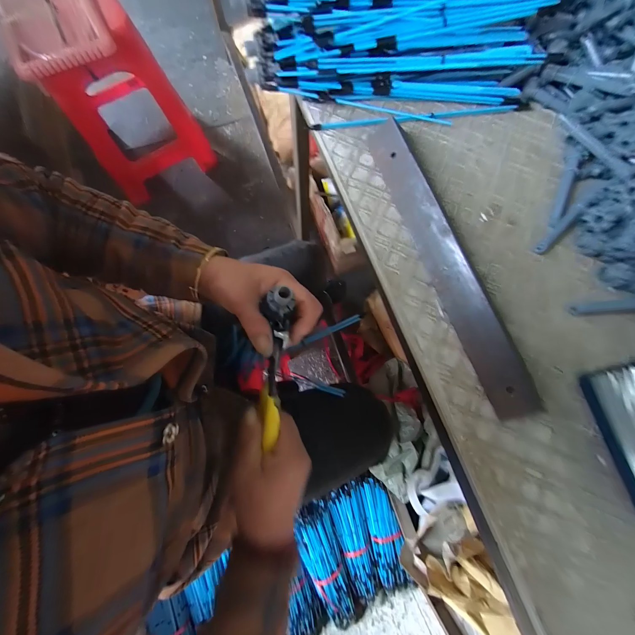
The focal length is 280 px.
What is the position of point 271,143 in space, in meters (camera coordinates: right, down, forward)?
(-0.173, -0.658, 1.046)

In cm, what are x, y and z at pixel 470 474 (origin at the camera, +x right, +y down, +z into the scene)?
(13.2, 13.6, 24.0)

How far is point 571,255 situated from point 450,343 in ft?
0.538

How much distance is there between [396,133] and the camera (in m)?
0.284

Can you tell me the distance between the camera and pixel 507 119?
330 millimetres

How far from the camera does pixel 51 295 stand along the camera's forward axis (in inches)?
6.57

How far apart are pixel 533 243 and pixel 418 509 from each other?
0.650 metres

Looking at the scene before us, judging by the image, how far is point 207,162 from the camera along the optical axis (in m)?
1.177

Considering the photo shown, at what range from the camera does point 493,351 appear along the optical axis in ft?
0.825

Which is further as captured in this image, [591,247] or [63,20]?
[63,20]

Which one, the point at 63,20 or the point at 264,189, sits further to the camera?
the point at 264,189

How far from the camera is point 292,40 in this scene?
0.297 meters

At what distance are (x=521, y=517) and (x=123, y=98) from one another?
5.499 feet

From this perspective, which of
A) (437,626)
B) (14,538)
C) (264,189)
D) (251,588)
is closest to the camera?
(14,538)

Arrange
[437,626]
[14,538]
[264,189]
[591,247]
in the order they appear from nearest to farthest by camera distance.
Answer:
[14,538], [591,247], [437,626], [264,189]

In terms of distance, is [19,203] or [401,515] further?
[401,515]

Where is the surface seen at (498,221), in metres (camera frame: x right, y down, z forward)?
(0.195, -0.104, 0.298)

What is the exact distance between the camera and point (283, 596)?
22.3cm

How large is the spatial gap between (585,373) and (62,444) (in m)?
0.398

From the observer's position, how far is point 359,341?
101.0 centimetres

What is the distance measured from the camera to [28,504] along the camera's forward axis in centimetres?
12.8

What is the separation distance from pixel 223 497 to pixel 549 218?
0.497 meters

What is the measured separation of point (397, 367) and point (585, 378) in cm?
66.6
